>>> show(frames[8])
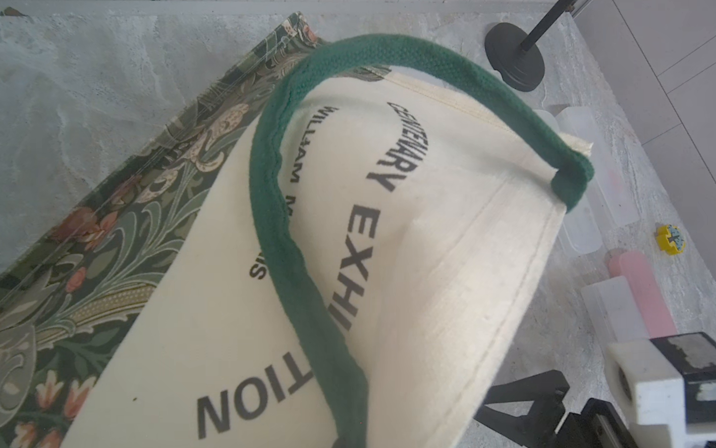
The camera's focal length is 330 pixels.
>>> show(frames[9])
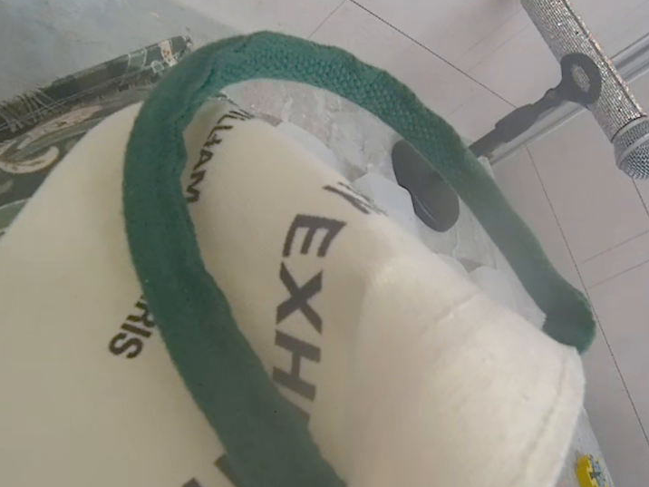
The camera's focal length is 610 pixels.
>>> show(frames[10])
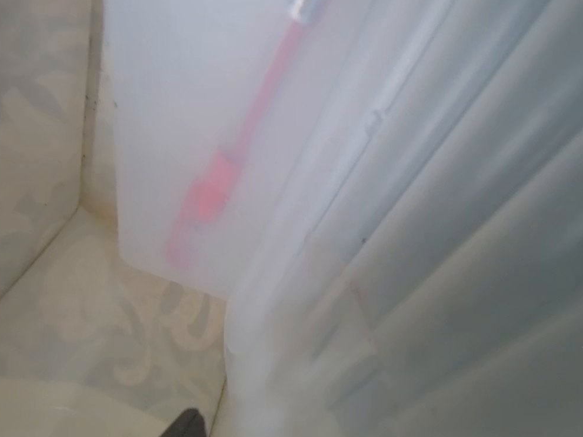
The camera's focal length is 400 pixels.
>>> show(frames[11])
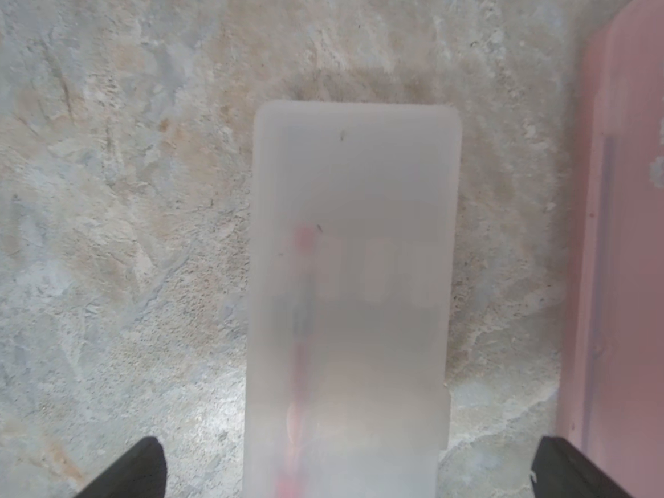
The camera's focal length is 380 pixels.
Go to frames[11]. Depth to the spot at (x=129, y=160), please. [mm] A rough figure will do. 162 millimetres
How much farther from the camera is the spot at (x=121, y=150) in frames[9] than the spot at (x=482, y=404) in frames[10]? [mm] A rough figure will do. 87 millimetres
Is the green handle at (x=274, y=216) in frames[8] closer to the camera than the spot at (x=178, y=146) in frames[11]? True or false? True
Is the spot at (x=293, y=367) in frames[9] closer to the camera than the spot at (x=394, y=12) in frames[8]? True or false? True
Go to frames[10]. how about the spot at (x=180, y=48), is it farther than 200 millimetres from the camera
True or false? False
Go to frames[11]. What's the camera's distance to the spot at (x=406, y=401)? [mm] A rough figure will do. 146 millimetres
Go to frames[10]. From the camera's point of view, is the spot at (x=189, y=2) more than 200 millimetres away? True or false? False
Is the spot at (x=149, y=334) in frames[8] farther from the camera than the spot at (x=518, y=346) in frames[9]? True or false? True
